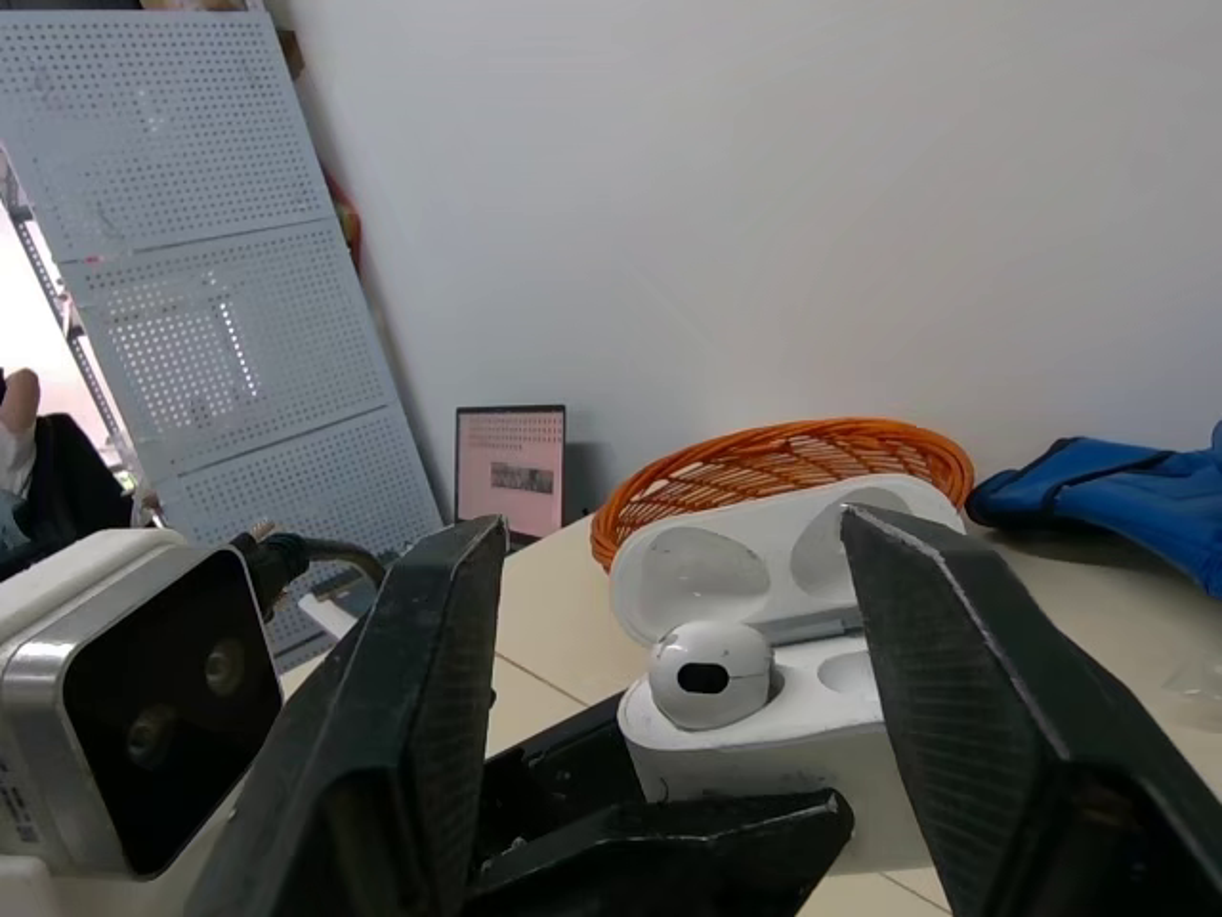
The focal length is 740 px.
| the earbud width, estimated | 1.8 centimeters |
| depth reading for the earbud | 10.4 centimeters |
